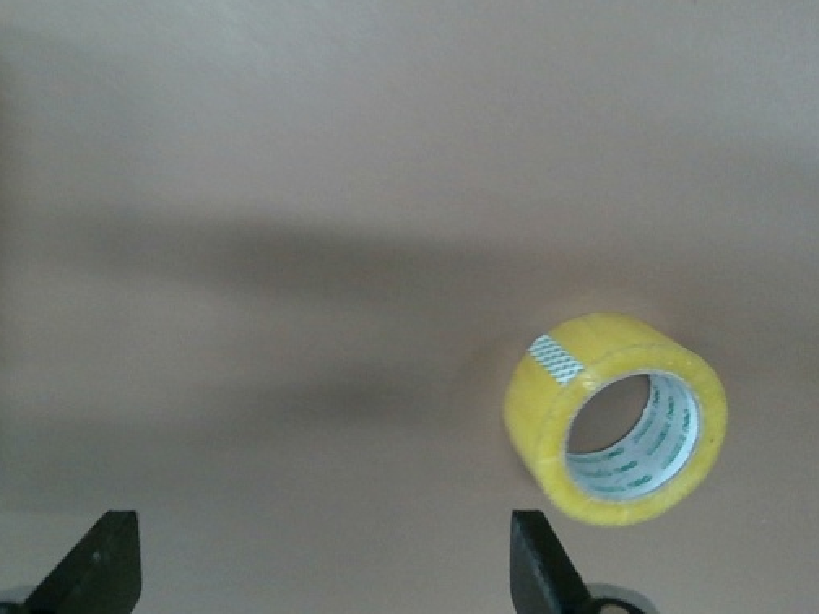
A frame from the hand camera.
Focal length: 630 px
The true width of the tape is 12.2 centimeters.
